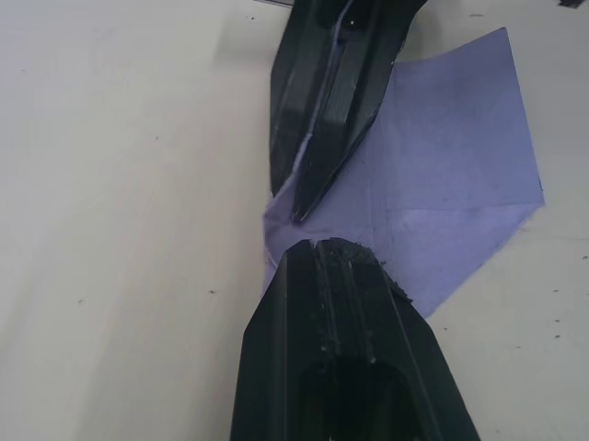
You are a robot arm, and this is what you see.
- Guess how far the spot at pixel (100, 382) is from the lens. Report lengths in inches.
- 3.4 inches
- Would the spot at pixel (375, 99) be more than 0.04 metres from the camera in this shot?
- yes
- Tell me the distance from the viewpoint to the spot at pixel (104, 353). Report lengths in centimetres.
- 8.9 centimetres
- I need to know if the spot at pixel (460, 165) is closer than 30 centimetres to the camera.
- yes
